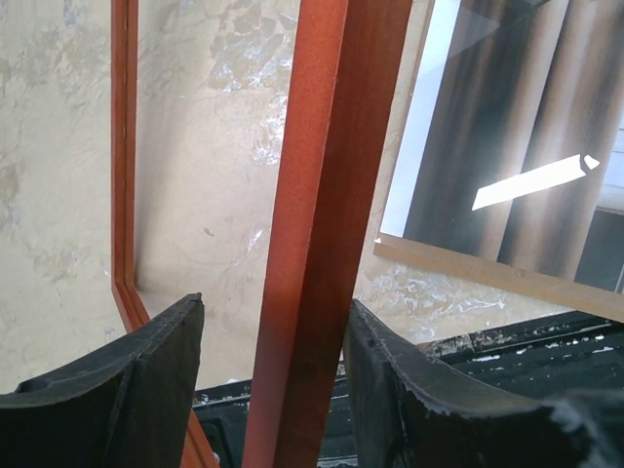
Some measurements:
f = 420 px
**Question:** The point at (539, 56) vs the point at (254, 328), which is nearer the lens? Answer in a sentence.
**Answer:** The point at (539, 56) is closer.

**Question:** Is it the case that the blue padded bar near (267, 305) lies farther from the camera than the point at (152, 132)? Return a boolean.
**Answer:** I don't see any blue padded bar in this image.

**Question:** How far are the point at (280, 281) and the point at (504, 263) from each other in cm? Tell me briefly.
**Answer:** About 20.4 cm, straight-line.

**Question:** Is the frame bar near (324, 195) more than 30 cm from where the picture was taken? Return a boolean.
**Answer:** False

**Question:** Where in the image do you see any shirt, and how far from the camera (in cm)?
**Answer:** No shirt in view, so I can't say.

